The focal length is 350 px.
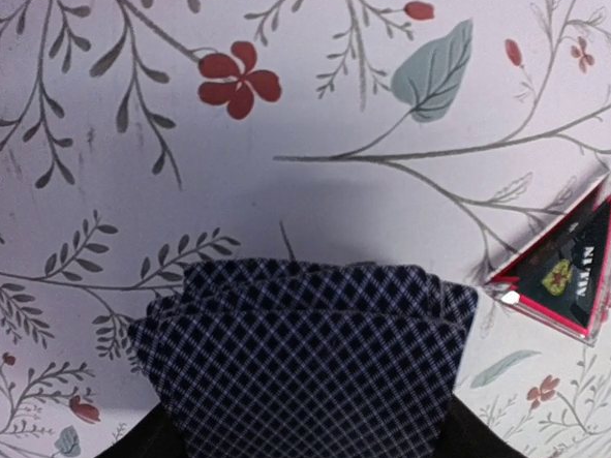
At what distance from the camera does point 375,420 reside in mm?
63

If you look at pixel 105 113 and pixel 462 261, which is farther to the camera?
pixel 462 261

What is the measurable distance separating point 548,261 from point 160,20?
0.129 m

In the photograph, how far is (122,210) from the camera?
8.0 centimetres

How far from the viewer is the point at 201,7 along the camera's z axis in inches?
2.72

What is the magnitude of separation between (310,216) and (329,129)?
0.021 metres

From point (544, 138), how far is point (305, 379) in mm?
94

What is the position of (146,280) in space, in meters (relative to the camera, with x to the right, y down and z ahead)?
(-0.041, 0.014, 0.085)

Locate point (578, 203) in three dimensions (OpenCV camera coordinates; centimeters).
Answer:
(9.2, -0.8, 9.4)

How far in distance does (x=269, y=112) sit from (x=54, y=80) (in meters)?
0.058

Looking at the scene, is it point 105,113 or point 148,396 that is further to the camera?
point 148,396

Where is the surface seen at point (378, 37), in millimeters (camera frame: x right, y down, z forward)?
(18, -46, 75)

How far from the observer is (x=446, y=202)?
0.088 m

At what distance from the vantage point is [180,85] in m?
0.074

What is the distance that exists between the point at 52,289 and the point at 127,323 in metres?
0.025

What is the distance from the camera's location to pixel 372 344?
0.060 metres

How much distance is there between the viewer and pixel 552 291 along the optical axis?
95 millimetres

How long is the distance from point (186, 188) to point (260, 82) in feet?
0.099

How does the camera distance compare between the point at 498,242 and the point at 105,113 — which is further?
the point at 498,242

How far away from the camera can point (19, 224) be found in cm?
7.7

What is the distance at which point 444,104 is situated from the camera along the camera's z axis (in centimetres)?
8.1
